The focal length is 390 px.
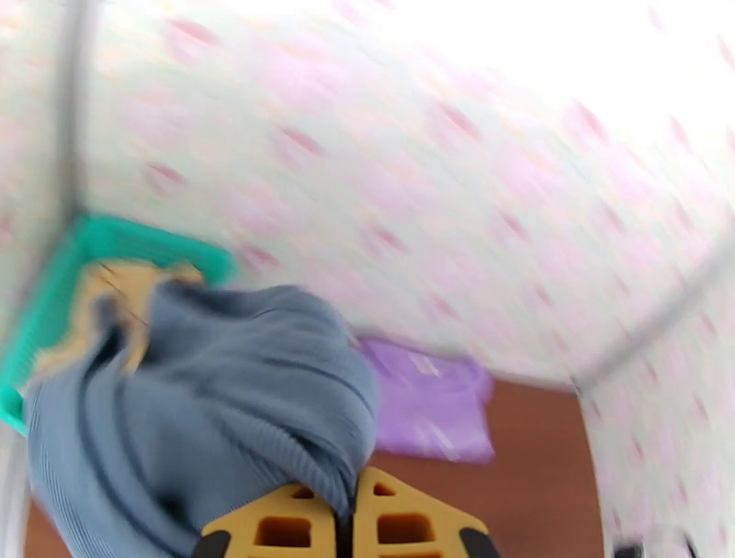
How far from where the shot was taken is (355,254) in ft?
1.844

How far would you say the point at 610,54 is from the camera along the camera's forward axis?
0.308 meters

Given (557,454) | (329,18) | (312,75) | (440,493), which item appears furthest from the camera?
(557,454)

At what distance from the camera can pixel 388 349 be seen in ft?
2.149

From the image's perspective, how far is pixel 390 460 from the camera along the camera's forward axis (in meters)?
0.554

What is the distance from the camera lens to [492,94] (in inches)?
14.80

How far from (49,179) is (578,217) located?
0.760 m

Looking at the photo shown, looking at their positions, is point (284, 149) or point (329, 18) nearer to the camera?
point (329, 18)

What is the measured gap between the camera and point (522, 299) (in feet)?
2.092

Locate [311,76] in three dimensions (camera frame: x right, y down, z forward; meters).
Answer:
(-0.043, -0.229, 0.368)

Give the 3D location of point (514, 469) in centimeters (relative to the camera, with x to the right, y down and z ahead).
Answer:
(30.6, 33.9, 62.1)

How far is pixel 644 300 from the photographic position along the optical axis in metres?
0.642

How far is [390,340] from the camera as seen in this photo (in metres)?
0.716

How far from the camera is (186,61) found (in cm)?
33.9

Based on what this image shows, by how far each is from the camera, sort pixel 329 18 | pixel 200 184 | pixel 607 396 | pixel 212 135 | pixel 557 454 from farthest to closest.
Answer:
1. pixel 607 396
2. pixel 557 454
3. pixel 200 184
4. pixel 212 135
5. pixel 329 18

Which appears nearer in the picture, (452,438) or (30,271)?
(30,271)

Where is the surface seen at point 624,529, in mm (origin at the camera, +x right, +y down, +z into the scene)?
(650, 570, 581)

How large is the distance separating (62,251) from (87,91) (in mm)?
234

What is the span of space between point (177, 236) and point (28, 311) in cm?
25.3

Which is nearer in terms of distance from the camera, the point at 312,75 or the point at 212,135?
the point at 312,75

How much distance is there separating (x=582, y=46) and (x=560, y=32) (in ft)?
0.114

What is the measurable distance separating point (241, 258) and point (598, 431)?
0.928 metres

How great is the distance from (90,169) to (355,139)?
0.375 m
